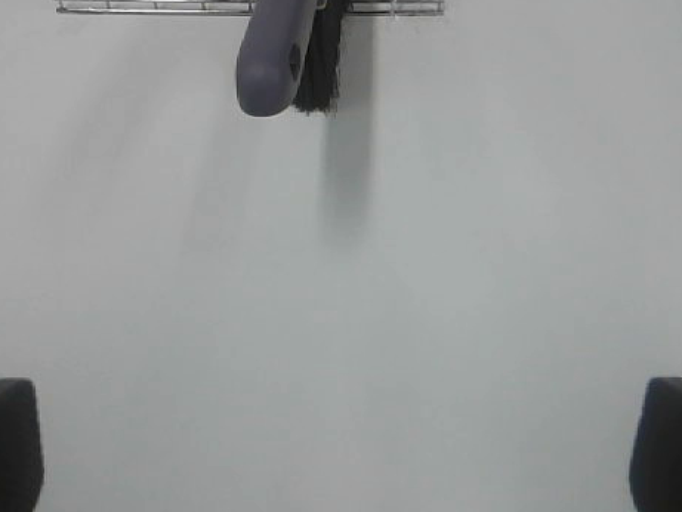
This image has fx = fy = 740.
Tell me the distance from the viewpoint to the brush at <293, 12>. In meters, please. Digits only.
0.36
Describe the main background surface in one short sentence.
It is a plain, smooth, pale grey-white surface with a few soft shadows.
How far away from the viewer does the surface at <104, 172> sit? In meters, please. Digits only.
0.46
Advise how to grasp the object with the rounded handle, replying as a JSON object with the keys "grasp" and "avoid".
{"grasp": "close the jaws around the sides of the smooth rounded handle", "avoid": "squeezing the dark bristles or catching the metal wires"}
Of the surface at <321, 126> and the surface at <114, 397>, which lies nearer to the camera?
surface at <114, 397>
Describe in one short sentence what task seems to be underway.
The gripper seems to be approaching a handled item and dark bristles at a wire rack, perhaps to pick something up or put it away.
